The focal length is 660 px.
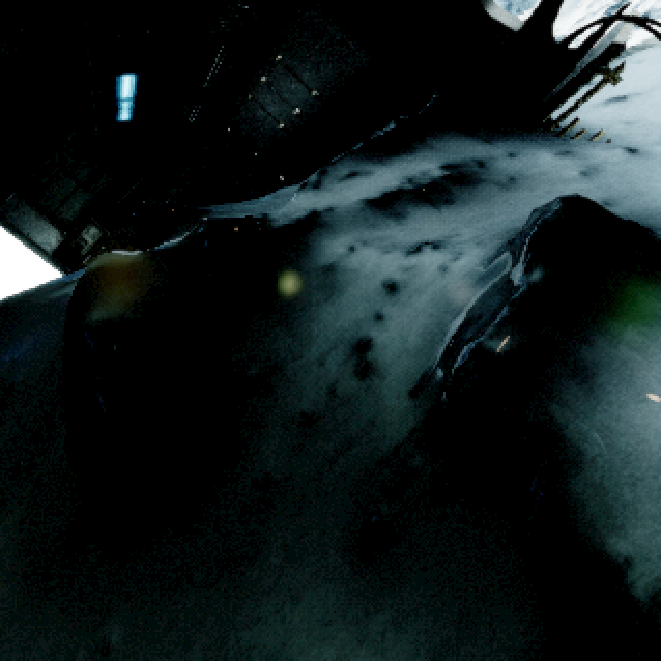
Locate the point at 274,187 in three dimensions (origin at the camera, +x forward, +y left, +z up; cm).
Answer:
(724, 59, 160)

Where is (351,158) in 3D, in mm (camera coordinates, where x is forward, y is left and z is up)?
(3229, -113, 863)

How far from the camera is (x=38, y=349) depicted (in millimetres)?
4130

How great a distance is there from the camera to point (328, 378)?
7.50ft

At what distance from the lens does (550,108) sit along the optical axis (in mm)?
3547

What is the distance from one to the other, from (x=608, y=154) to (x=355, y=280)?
5.86 feet

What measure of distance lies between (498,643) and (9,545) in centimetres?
214

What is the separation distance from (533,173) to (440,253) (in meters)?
1.15

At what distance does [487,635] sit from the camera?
1.53m

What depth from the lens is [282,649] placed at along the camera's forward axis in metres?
1.81

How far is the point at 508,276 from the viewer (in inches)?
78.6

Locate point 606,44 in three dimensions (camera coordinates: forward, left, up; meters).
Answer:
(3.14, -1.38, 1.43)

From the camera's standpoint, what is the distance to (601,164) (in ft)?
10.8

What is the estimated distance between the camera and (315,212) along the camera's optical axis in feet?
9.42

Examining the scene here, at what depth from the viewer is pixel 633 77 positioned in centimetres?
457

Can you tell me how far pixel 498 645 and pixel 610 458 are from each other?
49cm
